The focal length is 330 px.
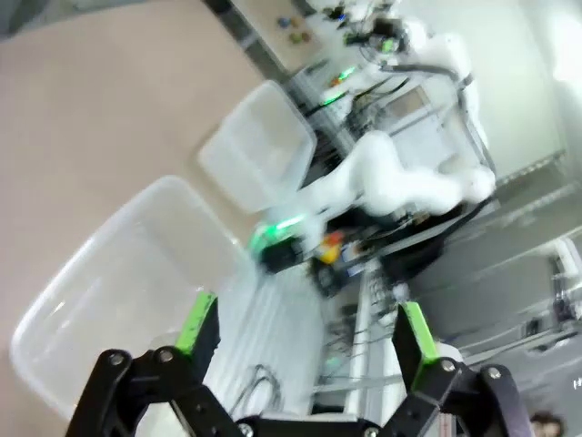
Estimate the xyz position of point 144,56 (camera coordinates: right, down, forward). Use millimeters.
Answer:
(-314, -355, 594)

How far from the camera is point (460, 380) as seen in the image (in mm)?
90

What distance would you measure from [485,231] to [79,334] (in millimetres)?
3541

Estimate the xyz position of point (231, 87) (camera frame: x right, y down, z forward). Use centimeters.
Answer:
(-16.1, -36.4, 82.8)

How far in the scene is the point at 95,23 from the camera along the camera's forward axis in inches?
19.86

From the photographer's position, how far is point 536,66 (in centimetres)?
234.4

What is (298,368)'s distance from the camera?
86.2cm

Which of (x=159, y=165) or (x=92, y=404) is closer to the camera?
(x=92, y=404)

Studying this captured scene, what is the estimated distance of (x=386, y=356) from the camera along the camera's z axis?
1.057m

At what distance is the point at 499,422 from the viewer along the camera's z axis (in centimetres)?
6.8

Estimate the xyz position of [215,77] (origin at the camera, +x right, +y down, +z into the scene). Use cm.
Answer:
(-19.6, -37.5, 78.0)

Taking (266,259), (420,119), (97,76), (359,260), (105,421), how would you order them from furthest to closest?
(420,119), (359,260), (266,259), (97,76), (105,421)

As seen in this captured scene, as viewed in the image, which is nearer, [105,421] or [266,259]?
[105,421]

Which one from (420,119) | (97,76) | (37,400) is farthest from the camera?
(420,119)

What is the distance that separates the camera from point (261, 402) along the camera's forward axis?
2.311ft

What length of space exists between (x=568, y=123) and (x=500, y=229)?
1.409m

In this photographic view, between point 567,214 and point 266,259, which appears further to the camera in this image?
point 567,214

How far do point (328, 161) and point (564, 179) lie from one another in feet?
9.357

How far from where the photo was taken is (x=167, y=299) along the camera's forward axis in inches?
18.42

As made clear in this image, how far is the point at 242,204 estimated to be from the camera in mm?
686

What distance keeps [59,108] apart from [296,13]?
7.216 ft

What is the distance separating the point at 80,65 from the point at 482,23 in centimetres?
330.3

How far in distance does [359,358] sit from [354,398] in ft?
0.445
